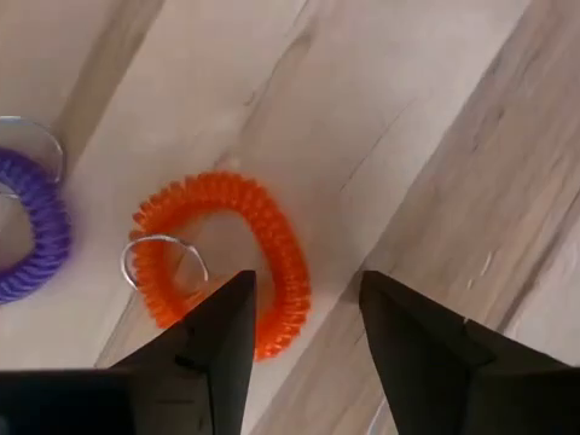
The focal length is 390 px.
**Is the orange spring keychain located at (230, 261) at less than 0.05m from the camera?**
No.

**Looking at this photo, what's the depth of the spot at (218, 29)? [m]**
0.11m.

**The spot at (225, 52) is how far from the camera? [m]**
0.11m.

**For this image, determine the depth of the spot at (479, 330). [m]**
0.07m.

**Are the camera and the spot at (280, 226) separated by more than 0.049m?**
Yes.

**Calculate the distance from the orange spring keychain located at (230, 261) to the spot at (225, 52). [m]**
0.06m.

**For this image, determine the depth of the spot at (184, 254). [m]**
0.11m.

